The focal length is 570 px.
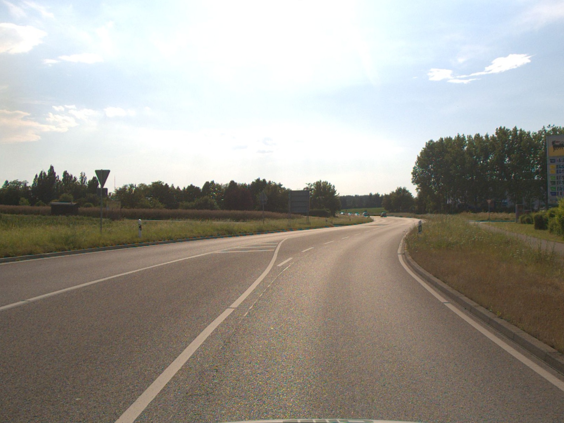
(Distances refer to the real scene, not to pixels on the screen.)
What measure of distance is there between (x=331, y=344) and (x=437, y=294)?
4.80m

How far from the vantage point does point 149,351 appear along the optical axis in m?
6.25

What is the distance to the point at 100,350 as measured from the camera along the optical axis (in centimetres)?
623

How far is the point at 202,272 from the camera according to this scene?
46.7 ft

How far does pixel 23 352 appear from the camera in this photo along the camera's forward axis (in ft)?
20.0

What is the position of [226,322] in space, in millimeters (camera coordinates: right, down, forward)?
(-767, 1456, 7840)

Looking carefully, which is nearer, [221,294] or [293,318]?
[293,318]

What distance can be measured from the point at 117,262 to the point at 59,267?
2158 millimetres

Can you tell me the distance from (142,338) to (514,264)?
426 inches

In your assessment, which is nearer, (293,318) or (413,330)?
(413,330)

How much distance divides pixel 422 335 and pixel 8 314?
18.9 feet

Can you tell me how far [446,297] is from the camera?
34.2ft

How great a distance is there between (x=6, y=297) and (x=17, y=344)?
3.71 meters

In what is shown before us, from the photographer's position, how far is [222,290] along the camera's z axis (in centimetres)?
1107

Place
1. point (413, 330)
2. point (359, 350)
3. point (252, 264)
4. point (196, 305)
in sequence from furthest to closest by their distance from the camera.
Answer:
point (252, 264)
point (196, 305)
point (413, 330)
point (359, 350)

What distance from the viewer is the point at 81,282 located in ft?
38.9

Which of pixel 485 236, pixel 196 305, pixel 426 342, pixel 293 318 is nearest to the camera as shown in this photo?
pixel 426 342

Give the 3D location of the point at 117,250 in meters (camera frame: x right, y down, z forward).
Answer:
(-6.41, 1.43, 22.35)

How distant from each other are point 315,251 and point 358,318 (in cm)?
1402

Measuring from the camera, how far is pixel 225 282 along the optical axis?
12393 millimetres

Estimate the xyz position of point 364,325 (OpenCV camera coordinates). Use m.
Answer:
(1.15, 1.50, 7.85)

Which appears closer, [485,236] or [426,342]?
[426,342]

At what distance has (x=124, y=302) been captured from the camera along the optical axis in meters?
9.36
